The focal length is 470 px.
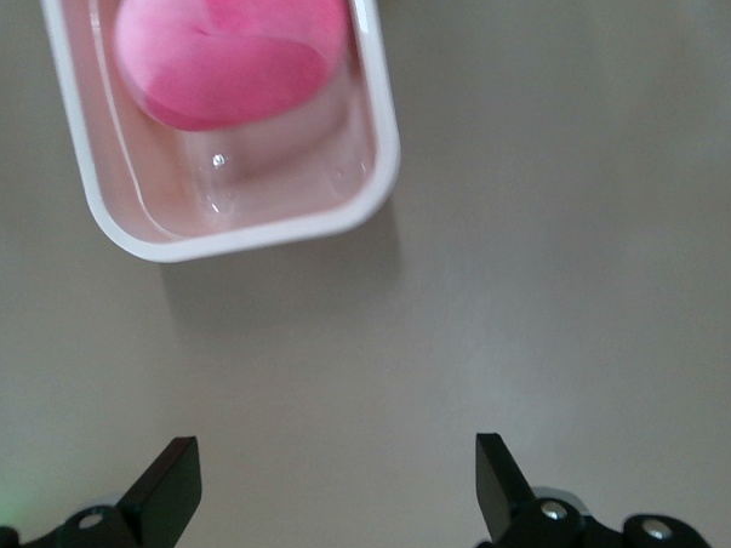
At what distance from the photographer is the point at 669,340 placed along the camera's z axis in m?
0.456

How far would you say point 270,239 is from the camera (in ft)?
1.105

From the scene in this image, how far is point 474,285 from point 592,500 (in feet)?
0.825

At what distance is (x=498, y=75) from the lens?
45.2 centimetres

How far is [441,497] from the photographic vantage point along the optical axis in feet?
1.599

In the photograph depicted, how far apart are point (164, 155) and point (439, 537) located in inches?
18.81

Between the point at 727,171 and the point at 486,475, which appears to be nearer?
the point at 486,475

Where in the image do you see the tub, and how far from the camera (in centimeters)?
[384, 161], 33.0 centimeters

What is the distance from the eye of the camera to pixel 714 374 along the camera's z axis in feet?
1.493

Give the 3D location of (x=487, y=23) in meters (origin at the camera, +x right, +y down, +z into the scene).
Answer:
(0.118, -0.243, 0.449)

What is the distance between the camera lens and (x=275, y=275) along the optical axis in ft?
1.587

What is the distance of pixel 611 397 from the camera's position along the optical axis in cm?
46.5

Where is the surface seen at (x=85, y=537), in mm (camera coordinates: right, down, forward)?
(-59, 56, 98)

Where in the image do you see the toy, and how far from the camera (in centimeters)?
(234, 41), 34.2 centimeters

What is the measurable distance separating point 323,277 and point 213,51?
0.742ft

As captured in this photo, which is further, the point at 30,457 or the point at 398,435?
the point at 30,457

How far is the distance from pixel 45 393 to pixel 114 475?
0.119 metres

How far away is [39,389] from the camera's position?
51.9 cm

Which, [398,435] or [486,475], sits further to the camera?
[398,435]
